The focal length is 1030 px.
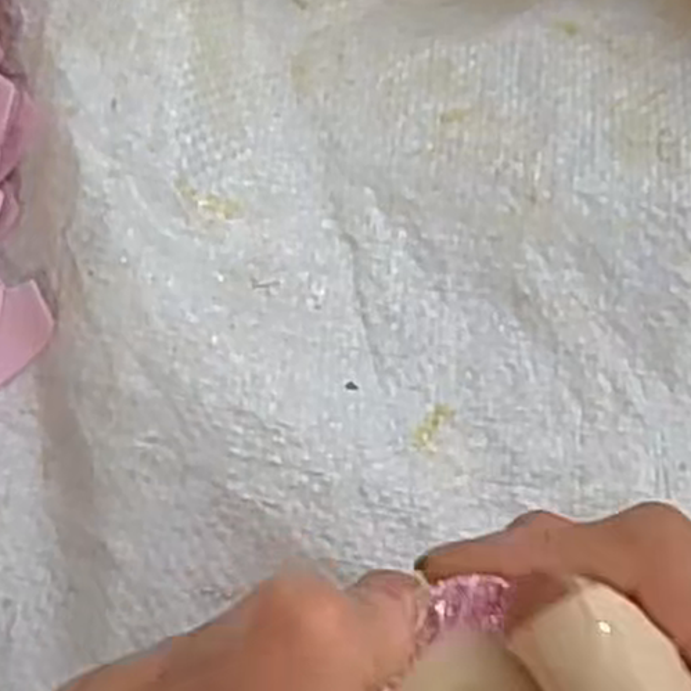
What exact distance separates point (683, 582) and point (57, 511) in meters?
0.144

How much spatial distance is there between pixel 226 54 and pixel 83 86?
0.043 metres

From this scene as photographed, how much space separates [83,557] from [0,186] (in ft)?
0.321

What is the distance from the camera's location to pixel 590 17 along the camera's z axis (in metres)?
0.301

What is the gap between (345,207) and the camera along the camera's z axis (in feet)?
0.913

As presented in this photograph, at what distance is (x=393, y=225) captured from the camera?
0.914 ft

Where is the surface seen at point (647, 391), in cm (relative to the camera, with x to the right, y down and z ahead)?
(7.7, 1.1, 27.5)

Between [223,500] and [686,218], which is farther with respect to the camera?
[686,218]

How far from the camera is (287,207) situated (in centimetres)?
27.5

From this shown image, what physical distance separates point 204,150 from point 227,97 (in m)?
0.020

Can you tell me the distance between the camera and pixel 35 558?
250mm

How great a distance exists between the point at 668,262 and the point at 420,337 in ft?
0.224

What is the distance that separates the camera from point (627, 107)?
0.950 ft

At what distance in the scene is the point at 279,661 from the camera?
14.9 centimetres

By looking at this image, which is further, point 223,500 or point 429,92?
point 429,92

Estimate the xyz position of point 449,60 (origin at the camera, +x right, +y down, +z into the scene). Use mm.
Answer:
(29, -81, 289)

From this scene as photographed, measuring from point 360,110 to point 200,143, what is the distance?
4.8cm

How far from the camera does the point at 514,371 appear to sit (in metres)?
0.273

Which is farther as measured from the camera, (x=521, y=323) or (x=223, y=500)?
(x=521, y=323)

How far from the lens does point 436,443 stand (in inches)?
10.38

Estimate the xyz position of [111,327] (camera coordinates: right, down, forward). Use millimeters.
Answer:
(-58, -5, 248)
